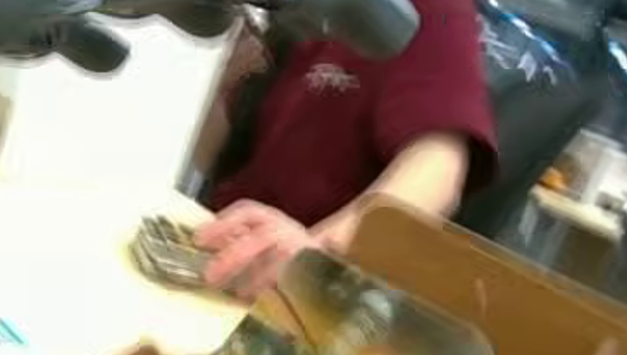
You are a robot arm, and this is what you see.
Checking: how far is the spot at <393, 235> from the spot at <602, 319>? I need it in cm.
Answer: Around 7.6 cm, point to point.
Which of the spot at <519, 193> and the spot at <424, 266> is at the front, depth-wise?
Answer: The spot at <424, 266>, I think.
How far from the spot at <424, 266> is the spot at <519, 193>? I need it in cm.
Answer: I get 60.4 cm.
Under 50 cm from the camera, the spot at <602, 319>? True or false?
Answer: True.
